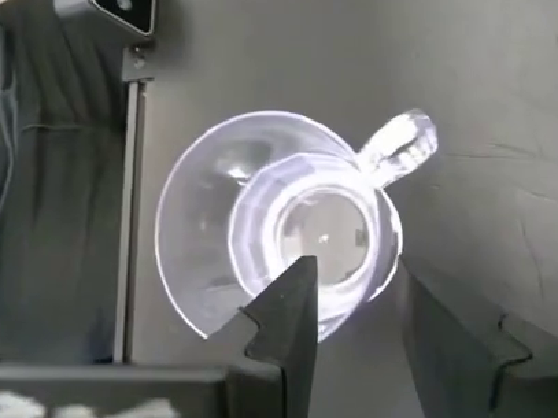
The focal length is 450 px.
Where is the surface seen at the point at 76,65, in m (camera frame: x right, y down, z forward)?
(-0.272, -0.195, 0.608)

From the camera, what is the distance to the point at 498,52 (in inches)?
7.56

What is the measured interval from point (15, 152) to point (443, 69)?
571mm

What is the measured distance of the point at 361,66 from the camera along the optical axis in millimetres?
217

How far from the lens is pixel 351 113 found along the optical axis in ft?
0.709

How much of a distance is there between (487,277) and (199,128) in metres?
0.166

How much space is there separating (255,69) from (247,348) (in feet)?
0.661

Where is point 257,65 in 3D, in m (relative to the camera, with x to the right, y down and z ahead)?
(-0.011, -0.079, 0.239)

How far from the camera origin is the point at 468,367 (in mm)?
65

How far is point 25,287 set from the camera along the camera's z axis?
59.6 centimetres

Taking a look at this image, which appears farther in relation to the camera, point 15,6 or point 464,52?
point 15,6

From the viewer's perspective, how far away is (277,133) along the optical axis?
15.7 cm

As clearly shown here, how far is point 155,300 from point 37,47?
53.1cm

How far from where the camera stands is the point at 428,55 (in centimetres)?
20.4

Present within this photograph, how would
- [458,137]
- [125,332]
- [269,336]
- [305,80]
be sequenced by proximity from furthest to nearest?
[125,332] → [305,80] → [458,137] → [269,336]

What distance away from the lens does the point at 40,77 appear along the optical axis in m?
0.612

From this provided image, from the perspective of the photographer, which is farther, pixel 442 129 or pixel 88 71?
pixel 88 71
